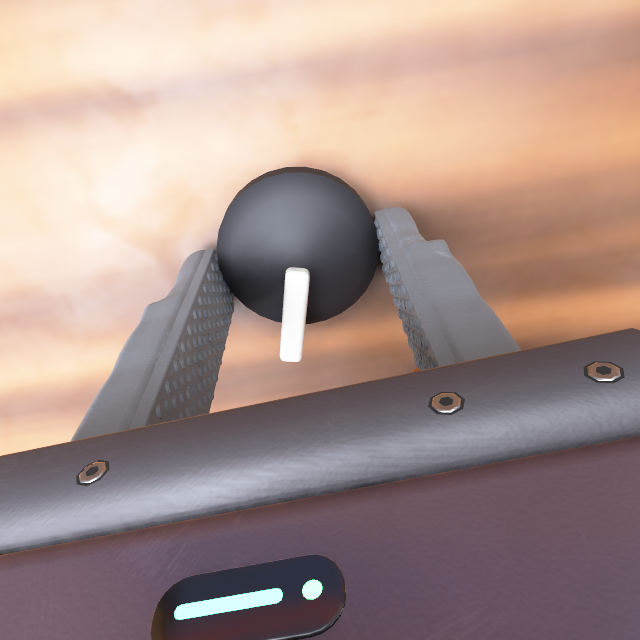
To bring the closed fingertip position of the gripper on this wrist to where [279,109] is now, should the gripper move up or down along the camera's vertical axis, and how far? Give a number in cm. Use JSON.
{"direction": "up", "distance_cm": 4.6}

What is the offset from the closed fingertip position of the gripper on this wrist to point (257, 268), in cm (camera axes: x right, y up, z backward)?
(-1.4, -0.4, 1.3)

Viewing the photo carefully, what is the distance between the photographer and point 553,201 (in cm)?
18.1

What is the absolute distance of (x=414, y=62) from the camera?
0.519 feet

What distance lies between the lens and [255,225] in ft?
0.54

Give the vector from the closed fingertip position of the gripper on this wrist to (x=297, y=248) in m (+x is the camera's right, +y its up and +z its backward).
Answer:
(-0.001, 0.002, 0.017)

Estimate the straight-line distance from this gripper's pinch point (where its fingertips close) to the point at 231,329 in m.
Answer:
0.04

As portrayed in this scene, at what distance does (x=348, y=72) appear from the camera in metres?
0.16

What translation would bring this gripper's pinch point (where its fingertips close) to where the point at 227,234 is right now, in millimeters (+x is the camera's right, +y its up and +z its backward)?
(-24, 7, 15)

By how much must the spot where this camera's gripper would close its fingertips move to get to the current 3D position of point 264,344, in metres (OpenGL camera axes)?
(-0.016, -0.031, -0.022)

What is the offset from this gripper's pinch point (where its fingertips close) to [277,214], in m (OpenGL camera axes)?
(-0.007, 0.012, 0.021)

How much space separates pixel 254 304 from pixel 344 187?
0.05m

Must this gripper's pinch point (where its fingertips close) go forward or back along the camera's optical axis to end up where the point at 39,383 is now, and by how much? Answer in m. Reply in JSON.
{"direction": "forward", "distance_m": 0.027}

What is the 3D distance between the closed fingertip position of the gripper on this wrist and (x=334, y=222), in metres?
0.02

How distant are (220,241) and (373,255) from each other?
0.05 m

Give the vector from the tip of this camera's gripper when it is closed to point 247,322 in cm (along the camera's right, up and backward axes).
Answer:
(-2.2, -2.2, -1.7)

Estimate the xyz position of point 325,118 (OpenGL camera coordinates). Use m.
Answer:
(0.002, 0.065, -0.165)

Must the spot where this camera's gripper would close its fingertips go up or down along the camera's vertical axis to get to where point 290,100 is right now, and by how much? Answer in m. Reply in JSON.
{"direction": "up", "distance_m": 0.048}

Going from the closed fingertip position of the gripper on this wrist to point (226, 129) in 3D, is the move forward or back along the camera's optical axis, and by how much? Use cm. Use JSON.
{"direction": "back", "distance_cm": 1.8}

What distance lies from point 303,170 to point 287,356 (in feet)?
0.21
